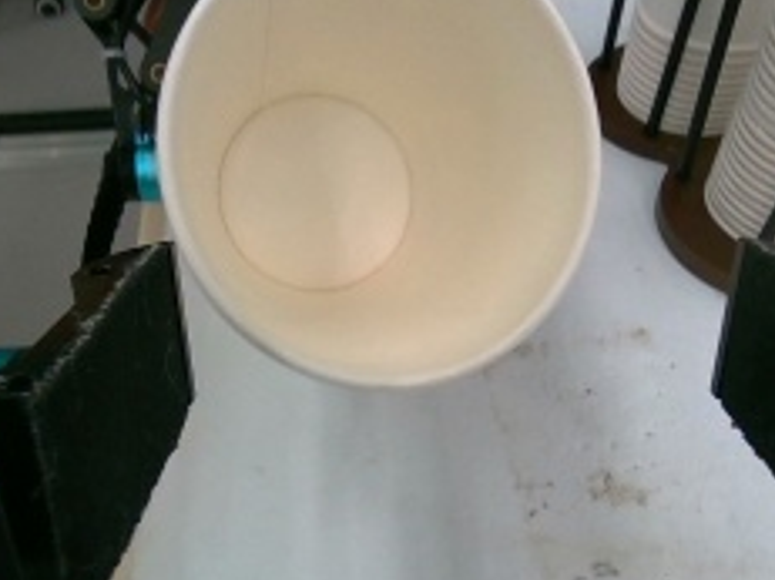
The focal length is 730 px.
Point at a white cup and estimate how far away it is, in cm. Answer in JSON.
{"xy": [377, 119], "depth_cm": 16.1}
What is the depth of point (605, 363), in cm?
30.3
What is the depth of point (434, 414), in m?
0.29
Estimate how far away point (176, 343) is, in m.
0.10
